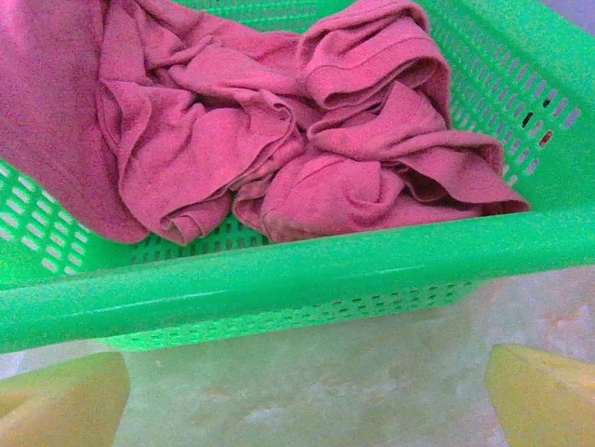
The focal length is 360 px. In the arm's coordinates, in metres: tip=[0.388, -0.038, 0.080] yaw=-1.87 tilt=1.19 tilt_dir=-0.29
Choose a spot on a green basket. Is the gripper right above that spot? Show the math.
Green basket: at (279, 275)
Where the gripper would land: (313, 433)
Gap right in the image ≈ -0.005 m
Gap up in the image ≈ 0.009 m
Image right, in the arm's axes = (cos(yaw), sin(yaw)) = (cos(-1.87), sin(-1.87)) = (-0.295, -0.956)
Image up, in the arm's axes = (-sin(yaw), cos(yaw)) = (0.956, -0.295)
Move = gap right × image right + gap up × image up = -0.005 × (-0.295, -0.956) + 0.009 × (0.956, -0.295) = (0.010, 0.002) m
Target = tip + move = (0.388, -0.038) + (0.010, 0.002) = (0.398, -0.036) m
Distance to move = √(0.010² + 0.002²) = 0.010 m
Lined up (within 0.02 m)? 0.010 < 0.02, so yes
